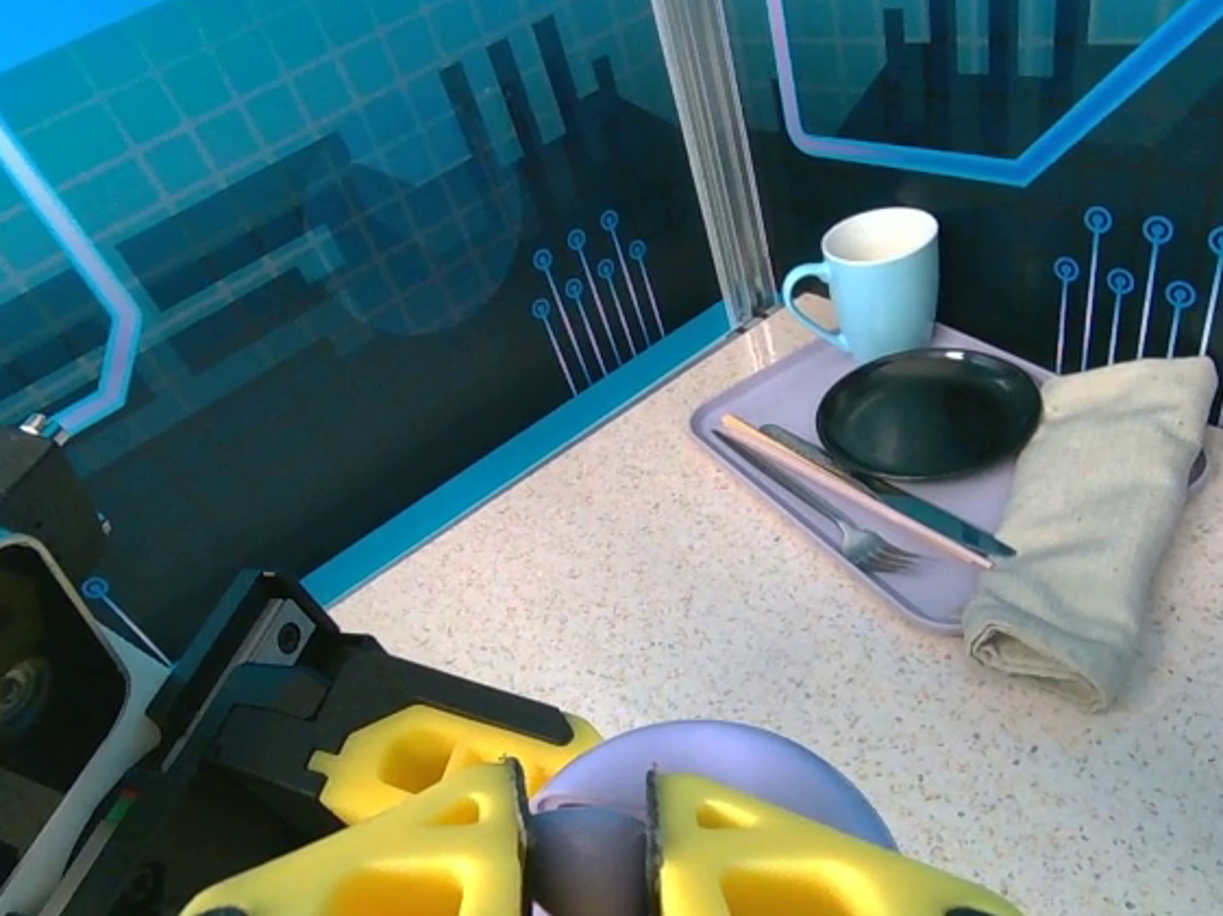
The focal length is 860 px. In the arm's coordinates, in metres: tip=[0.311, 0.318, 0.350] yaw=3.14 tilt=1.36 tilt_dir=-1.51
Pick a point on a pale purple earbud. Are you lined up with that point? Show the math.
Pale purple earbud: pixel (588, 869)
Spot straight below the gripper: (592, 818)
Error right in the picture ≈ -0.001 m
Error up in the picture ≈ -0.005 m
Picture right, in the arm's axes = (cos(yaw), sin(yaw)) = (cos(3.14), sin(3.14)) = (-1.000, 0.002)
Picture up, in the arm's axes = (-sin(yaw), cos(yaw)) = (-0.002, -1.000)
Move = error right × picture right + error up × picture up = -0.001 × (-1.000, 0.002) + (-0.005) × (-0.002, -1.000) = (0.001, 0.005) m
New position = tip + move = (0.311, 0.318) + (0.001, 0.005) = (0.312, 0.323) m
Distance to move = √(0.001² + 0.005²) = 0.005 m
Lined up (within 0.02 m)? 0.005 < 0.02, so yes
